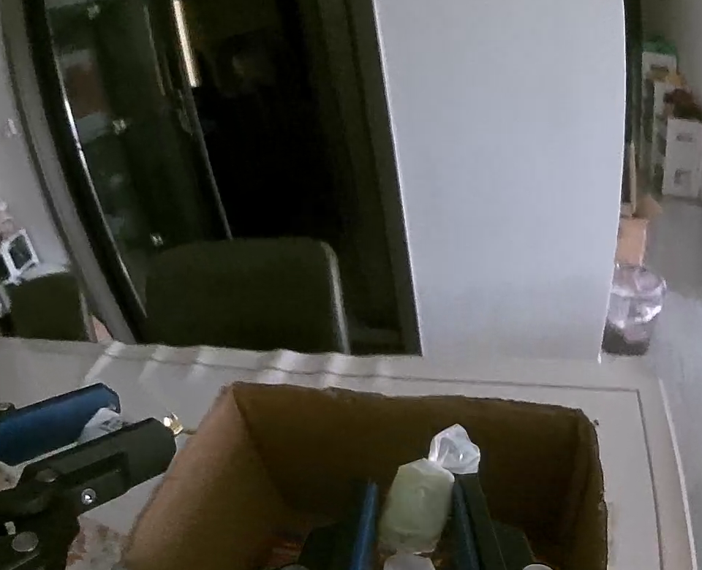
How far is the spot at pixel (100, 511) from where the picture was taken? In inches, please. Answer: 15.5 inches
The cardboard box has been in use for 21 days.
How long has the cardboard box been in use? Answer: 21 days
Find the distance between the spot at pixel (463, 272) and the camera. In inches, please. Answer: 50.9 inches
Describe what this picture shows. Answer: A gripper holds a pale green wrapped item over an open cardboard box on a white table, with dark chairs, a dark glass-fronted cabinet and a white pillar behind.
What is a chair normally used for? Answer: Sitting on
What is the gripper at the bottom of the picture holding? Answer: It is holding a pale green item in a clear twisted wrapper that looks like a candy.
